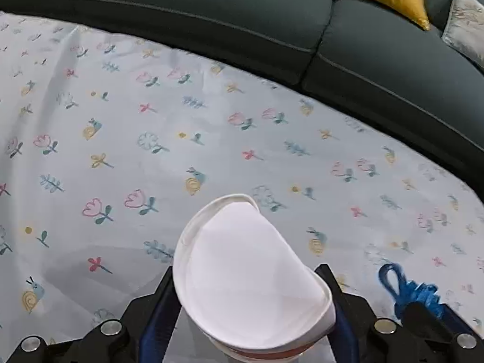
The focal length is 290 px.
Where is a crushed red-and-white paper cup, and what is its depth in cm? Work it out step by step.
Pixel: (250, 289)
Edge pixels: (198, 327), (291, 247)
Apparent span = sqrt((291 - 198)^2 + (327 - 247)^2) = 123 px
Physical span ≈ 3.5 cm
Distance = focal length * physical span / apparent span = 290 * 3.5 / 123 = 8.3 cm
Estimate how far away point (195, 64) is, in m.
0.269
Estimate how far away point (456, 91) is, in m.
0.556
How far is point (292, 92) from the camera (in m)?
0.278
